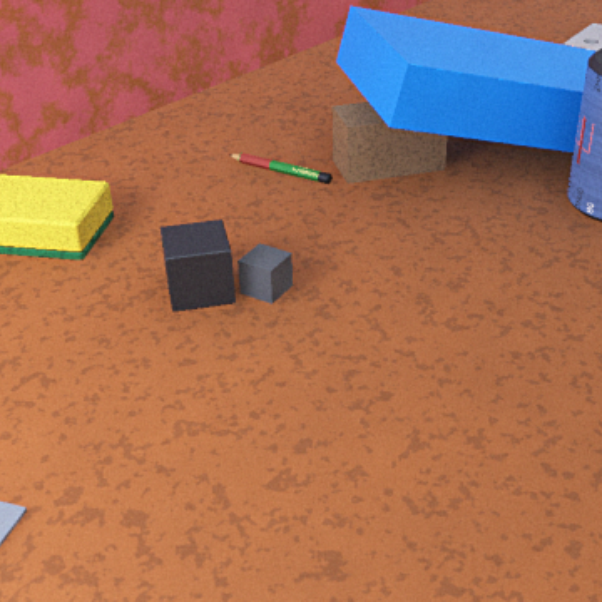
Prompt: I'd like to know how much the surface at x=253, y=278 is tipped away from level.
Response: 90°

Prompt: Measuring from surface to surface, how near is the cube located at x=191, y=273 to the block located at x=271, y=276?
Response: 0.4 cm

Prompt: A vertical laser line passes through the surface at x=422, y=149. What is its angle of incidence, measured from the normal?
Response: 90°

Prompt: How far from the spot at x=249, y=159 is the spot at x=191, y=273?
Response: 20.2 cm

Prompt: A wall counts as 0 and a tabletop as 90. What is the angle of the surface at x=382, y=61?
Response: 15°

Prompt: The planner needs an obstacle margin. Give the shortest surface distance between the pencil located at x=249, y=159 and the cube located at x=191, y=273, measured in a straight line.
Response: 13.7 cm

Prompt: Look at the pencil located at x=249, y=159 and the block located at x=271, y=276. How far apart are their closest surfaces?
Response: 13.3 cm

